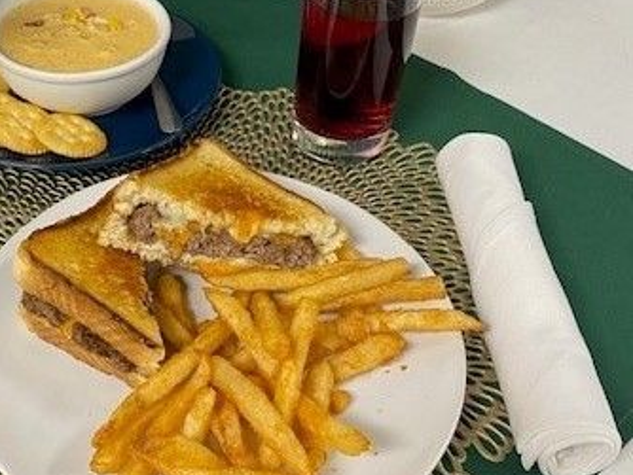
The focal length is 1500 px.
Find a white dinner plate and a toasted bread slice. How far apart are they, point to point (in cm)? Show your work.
White dinner plate: pixel (76, 400), depth ≈ 78.0 cm
Toasted bread slice: pixel (217, 214), depth ≈ 85.7 cm
Offset in the image plane ≈ 12.9 cm
Depth offset = 85.7 - 78.0 = 7.7 cm
Straight-line distance = sqrt(offset in the image plane^2 + depth offset^2) = sqrt(12.9^2 + 7.7^2) = 15.0 cm
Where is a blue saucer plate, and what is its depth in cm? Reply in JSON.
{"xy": [118, 127], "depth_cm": 93.4}
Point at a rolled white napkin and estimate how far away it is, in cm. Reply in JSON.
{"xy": [525, 316], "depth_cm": 79.6}
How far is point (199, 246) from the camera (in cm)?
86.5
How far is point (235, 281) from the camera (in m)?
0.805
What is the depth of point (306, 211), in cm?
85.4
